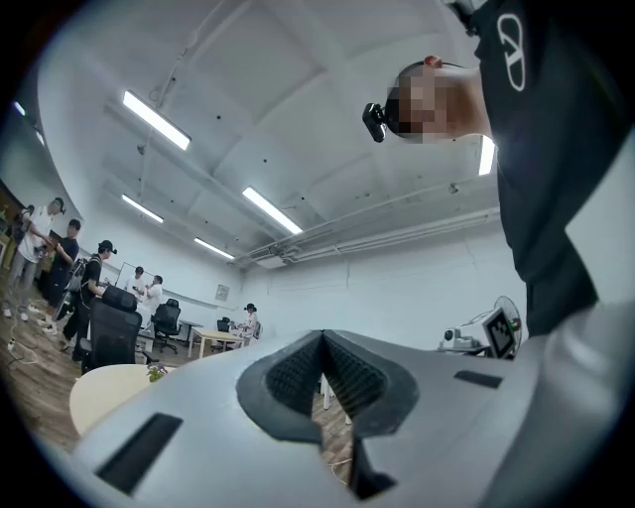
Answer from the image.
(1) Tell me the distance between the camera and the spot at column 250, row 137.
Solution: 2.01 metres
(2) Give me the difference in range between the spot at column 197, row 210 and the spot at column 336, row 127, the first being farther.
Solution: 1.42 metres
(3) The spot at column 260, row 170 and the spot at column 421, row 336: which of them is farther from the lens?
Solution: the spot at column 260, row 170
